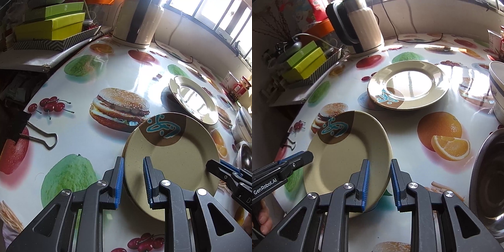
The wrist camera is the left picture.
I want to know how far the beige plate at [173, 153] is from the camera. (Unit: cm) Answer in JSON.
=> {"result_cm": 14}
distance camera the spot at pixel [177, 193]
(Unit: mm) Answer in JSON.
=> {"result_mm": 63}
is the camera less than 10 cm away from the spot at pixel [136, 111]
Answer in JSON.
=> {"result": false}
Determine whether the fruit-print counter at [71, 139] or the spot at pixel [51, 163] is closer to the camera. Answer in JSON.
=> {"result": "spot at pixel [51, 163]"}
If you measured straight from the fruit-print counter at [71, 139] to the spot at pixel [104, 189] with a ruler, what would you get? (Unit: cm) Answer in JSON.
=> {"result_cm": 9}
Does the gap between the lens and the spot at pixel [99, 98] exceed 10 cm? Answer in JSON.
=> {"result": true}
